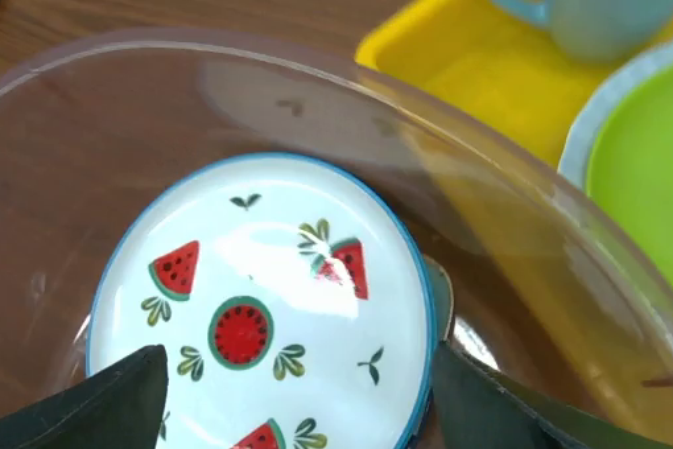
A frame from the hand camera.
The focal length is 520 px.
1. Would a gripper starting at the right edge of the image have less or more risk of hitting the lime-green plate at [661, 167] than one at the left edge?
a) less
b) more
b
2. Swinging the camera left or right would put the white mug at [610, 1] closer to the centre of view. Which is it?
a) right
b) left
a
